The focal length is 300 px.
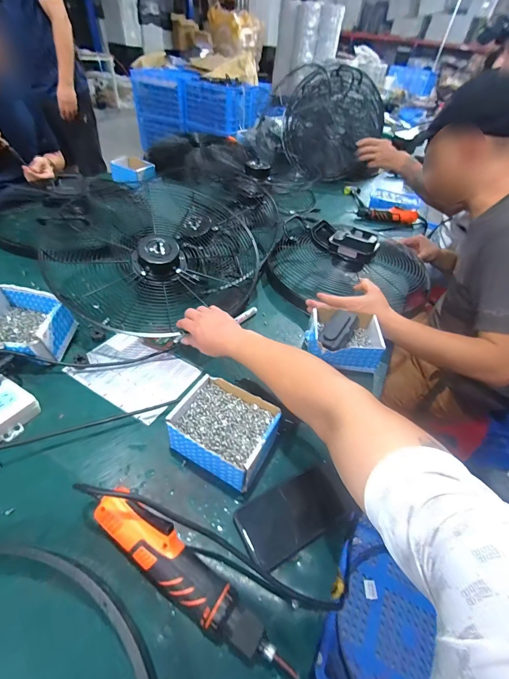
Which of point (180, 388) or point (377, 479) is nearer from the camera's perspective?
point (377, 479)

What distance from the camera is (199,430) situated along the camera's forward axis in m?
0.423

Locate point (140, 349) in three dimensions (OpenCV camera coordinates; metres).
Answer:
(-0.231, 0.019, 0.603)

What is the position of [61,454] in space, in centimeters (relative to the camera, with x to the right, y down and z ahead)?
(-27.8, 16.5, 42.9)

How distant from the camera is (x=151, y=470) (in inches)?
16.94

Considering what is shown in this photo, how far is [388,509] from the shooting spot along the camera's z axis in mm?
244

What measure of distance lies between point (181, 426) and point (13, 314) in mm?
451

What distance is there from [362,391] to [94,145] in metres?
2.690

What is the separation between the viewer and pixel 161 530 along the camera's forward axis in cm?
33.2

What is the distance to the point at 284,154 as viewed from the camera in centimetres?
164.9

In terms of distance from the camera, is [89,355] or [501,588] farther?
[89,355]

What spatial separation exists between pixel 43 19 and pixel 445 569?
2656mm

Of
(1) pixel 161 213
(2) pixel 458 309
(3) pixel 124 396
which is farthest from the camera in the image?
(1) pixel 161 213

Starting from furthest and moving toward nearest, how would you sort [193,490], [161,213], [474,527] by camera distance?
[161,213], [193,490], [474,527]

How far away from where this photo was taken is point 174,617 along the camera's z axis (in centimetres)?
31.8

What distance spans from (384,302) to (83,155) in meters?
2.465

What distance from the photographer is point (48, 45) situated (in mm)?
1682

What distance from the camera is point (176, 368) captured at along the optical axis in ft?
1.899

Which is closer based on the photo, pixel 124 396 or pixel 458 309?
pixel 124 396

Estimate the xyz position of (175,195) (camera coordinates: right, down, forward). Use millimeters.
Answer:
(-232, -421, 874)

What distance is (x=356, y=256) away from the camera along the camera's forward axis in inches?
30.83

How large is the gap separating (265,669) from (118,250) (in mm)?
823

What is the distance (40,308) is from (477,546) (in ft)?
2.405
